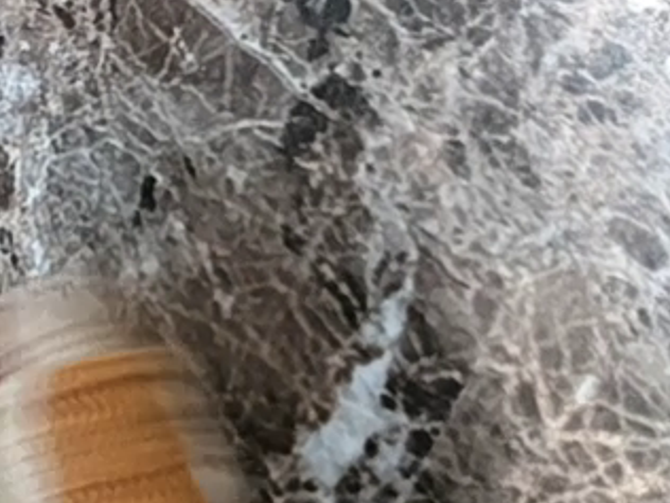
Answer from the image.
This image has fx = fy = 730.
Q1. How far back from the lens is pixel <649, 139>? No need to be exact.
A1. 84 mm

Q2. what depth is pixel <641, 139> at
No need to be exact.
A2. 84 mm

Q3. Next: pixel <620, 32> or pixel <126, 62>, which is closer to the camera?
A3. pixel <620, 32>

